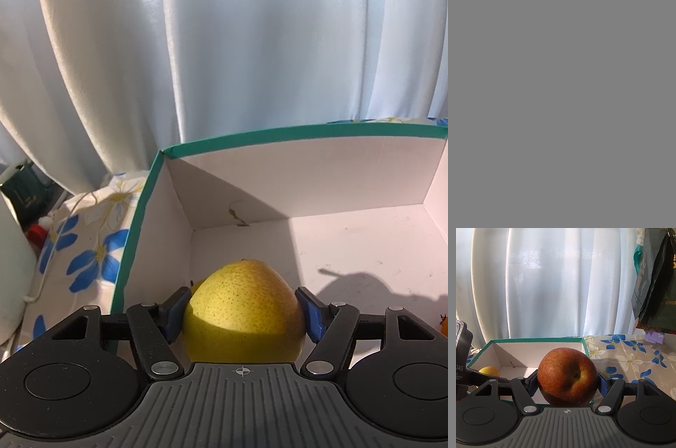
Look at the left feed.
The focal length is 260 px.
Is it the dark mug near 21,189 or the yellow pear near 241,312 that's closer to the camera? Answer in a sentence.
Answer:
Weighing the dark mug near 21,189 against the yellow pear near 241,312 for camera distance, the nearer is the yellow pear.
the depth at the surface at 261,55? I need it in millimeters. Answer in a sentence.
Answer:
The estimated depth of the surface at 261,55 from the camera is 315 millimeters.
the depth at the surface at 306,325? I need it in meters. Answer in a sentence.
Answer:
In camera coordinates, the surface at 306,325 has a depth of 0.110 meters.
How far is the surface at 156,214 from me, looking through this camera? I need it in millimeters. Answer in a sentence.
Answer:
Measured from the camera, the surface at 156,214 is 195 millimeters away.
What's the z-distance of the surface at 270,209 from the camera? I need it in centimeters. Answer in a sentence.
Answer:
Relative to the camera, the surface at 270,209 sits at a depth of 26.5 centimeters.
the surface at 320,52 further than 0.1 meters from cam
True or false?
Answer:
True
